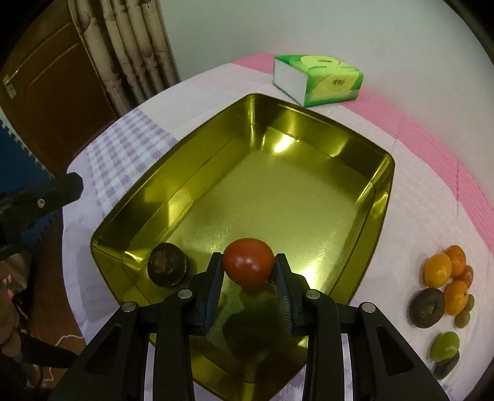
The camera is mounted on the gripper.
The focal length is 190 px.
Q: Sliding the dark round fruit at (x=167, y=263) away from the red tomato at (x=247, y=258)? Push it left or right, as the camera sees it?
A: Left.
Q: Reading the objects left to right like words in a sentence, does the dark round fruit at (x=167, y=263) come after or before the red tomato at (x=247, y=258)?
A: Before.
